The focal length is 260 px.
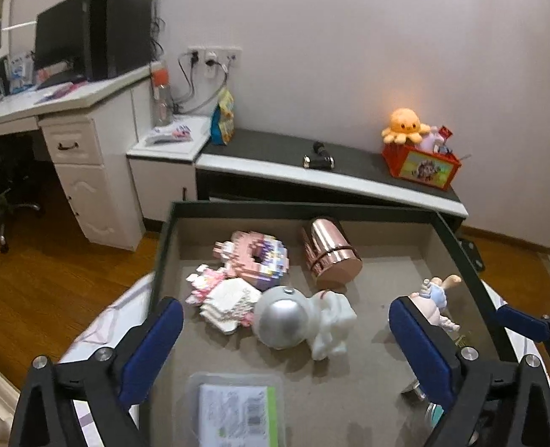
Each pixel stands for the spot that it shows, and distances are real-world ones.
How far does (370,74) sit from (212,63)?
692mm

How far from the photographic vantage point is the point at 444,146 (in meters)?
1.016

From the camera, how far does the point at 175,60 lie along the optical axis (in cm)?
96.1

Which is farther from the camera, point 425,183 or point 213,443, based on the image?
point 425,183

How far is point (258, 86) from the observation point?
104.1 cm

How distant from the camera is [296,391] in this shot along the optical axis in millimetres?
162

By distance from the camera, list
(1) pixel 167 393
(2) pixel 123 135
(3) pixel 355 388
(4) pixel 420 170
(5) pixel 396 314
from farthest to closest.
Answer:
(4) pixel 420 170 > (2) pixel 123 135 > (3) pixel 355 388 > (1) pixel 167 393 > (5) pixel 396 314

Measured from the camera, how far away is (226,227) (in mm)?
234

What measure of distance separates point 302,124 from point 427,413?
118.1 cm

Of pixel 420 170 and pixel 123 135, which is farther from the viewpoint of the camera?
pixel 420 170

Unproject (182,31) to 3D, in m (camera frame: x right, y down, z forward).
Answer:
(-0.421, -0.854, 0.870)

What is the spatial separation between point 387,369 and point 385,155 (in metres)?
1.135

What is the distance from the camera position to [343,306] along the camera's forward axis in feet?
0.550

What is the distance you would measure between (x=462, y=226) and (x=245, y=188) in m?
1.469

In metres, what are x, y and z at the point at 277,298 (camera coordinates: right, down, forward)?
(0.002, 0.050, 0.171)

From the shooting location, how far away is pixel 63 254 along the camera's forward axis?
3.232 feet

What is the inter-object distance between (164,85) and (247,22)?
0.445m

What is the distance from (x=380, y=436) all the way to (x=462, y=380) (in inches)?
5.56

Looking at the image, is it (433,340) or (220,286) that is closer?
(433,340)

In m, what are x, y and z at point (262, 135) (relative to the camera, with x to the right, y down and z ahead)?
(-0.060, -0.407, 1.151)

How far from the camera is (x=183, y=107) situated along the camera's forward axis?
1.122m

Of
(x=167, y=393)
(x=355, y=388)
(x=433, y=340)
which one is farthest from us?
(x=355, y=388)

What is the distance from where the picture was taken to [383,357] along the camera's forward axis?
18.5cm
